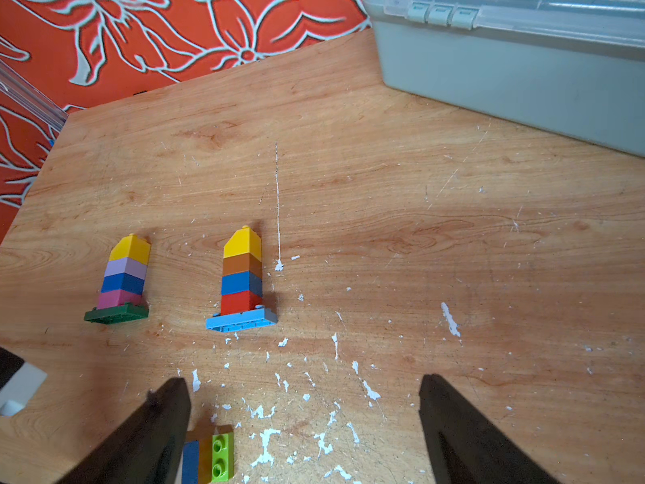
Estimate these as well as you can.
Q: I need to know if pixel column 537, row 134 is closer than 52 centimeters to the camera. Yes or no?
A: Yes
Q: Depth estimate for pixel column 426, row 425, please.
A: 10.7 centimeters
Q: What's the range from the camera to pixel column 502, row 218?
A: 27.3 centimeters
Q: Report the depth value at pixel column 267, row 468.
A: 23.7 centimeters
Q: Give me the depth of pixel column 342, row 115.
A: 37.8 centimeters
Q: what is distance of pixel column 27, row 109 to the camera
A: 56.6 centimeters
